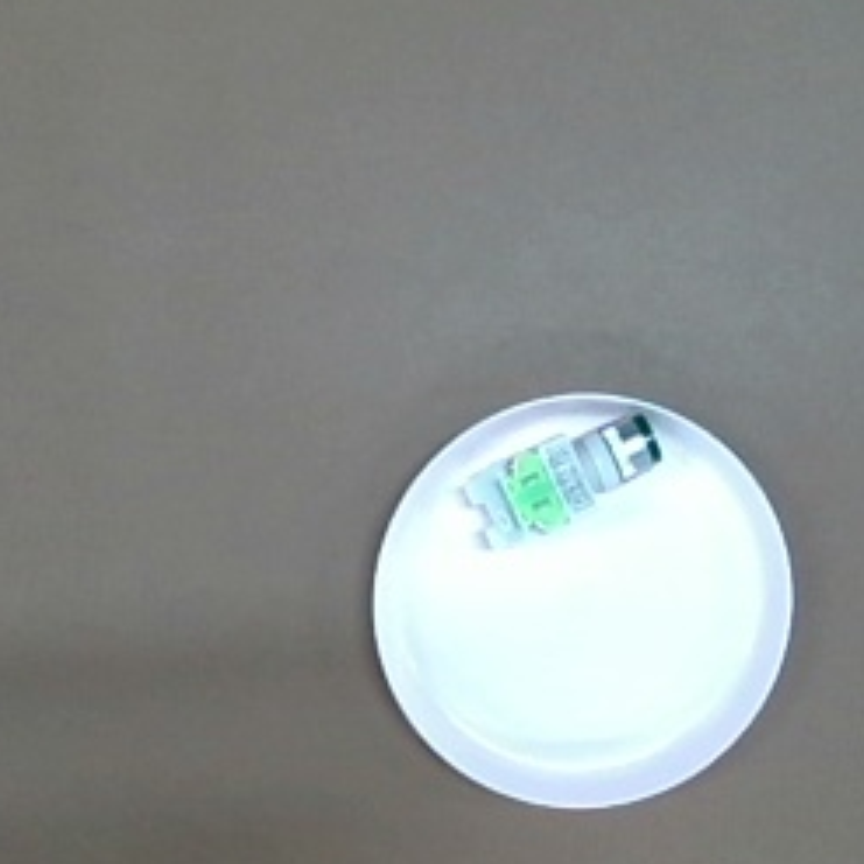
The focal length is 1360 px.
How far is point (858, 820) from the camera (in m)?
0.625
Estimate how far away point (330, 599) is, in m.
0.619
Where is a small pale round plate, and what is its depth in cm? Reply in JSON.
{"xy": [578, 662], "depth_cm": 61.8}
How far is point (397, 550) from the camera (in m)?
0.603
